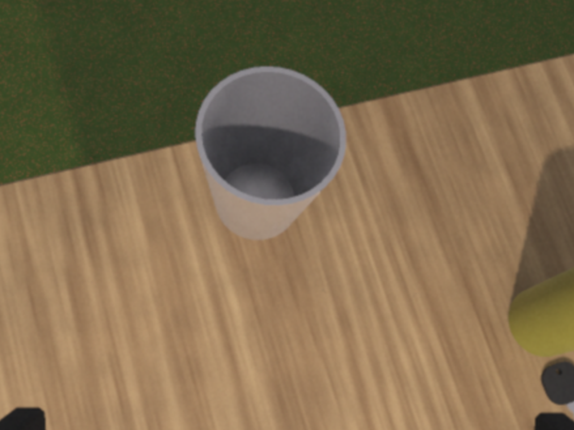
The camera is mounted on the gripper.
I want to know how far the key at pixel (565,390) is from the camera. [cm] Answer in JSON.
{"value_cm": 41.2}
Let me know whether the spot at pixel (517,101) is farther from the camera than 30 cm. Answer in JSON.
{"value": true}
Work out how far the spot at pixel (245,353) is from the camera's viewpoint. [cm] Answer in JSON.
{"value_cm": 40.0}
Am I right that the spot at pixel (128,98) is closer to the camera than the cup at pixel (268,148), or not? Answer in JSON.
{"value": false}
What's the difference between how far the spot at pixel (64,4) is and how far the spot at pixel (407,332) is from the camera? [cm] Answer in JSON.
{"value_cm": 103.7}
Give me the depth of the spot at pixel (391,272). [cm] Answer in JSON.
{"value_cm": 42.7}
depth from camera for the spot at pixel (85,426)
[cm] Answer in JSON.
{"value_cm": 37.6}
